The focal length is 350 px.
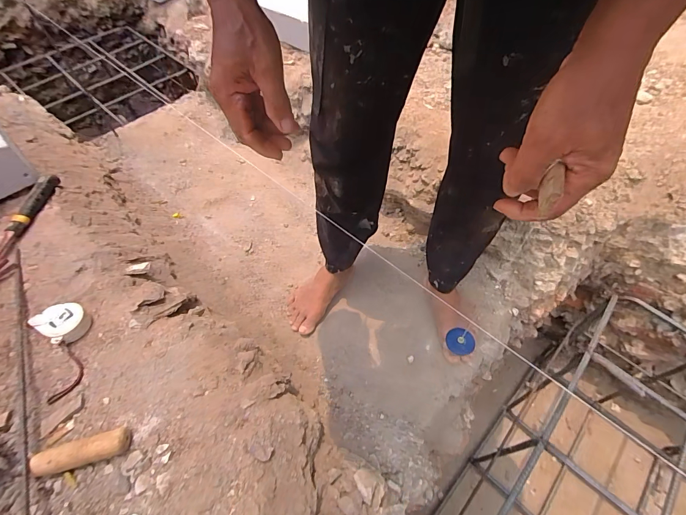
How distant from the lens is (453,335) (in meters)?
0.576

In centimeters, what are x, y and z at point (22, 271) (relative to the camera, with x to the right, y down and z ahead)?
(-57.0, 2.5, 62.5)

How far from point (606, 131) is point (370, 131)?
1.072 feet

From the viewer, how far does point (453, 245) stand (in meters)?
0.653

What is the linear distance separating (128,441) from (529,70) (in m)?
0.678

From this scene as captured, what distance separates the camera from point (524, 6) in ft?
1.208

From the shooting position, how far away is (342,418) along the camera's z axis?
65.2 cm

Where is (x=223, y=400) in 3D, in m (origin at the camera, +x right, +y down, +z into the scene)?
(-0.175, 0.210, 0.514)

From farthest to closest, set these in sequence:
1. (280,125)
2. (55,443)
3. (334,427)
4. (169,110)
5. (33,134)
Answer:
(169,110), (33,134), (334,427), (55,443), (280,125)

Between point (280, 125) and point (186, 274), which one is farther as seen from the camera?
point (186, 274)

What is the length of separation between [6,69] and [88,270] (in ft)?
4.953

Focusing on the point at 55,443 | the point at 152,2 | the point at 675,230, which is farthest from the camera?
the point at 152,2

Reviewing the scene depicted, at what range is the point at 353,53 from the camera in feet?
1.402

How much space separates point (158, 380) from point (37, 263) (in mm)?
349

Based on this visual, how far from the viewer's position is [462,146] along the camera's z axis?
0.512 meters

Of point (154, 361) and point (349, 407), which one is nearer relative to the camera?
point (154, 361)

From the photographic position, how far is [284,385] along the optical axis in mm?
571

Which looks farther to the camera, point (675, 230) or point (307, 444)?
point (675, 230)

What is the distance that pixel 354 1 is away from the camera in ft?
1.274

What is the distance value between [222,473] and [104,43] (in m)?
2.055

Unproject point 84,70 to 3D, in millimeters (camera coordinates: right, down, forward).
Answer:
(-1294, -939, 1759)

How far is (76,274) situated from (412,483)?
699 mm

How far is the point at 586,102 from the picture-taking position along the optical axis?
23.4 centimetres
